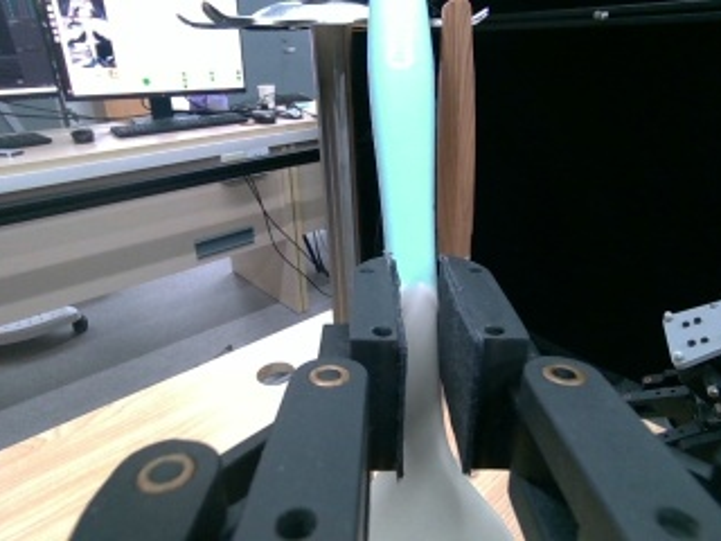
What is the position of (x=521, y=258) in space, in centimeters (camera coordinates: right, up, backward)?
(44.1, 3.4, -133.2)

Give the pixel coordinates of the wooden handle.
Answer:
(458, 136)

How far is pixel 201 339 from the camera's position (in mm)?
1717

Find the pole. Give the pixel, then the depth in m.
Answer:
[336,170], 0.235 m

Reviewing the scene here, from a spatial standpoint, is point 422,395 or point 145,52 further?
point 145,52

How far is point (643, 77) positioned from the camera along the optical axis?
3.059 feet

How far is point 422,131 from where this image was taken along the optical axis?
105 millimetres

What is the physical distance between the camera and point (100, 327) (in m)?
1.80

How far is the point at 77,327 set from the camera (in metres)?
1.78

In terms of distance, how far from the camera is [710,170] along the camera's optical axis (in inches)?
35.46

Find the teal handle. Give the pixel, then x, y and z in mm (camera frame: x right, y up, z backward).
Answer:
(399, 145), at (8, 27, -105)

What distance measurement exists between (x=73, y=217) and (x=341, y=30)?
133.4cm

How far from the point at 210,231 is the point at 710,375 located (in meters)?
1.45

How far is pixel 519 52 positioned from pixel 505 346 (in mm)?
1215

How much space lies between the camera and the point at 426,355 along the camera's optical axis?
0.10m

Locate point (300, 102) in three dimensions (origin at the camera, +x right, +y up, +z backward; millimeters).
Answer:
(-248, 700, -2033)

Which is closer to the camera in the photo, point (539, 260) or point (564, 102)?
point (564, 102)

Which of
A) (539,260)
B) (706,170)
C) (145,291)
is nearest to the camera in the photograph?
(706,170)

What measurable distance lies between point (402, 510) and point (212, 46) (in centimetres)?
185.6

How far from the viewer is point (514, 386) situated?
0.08m
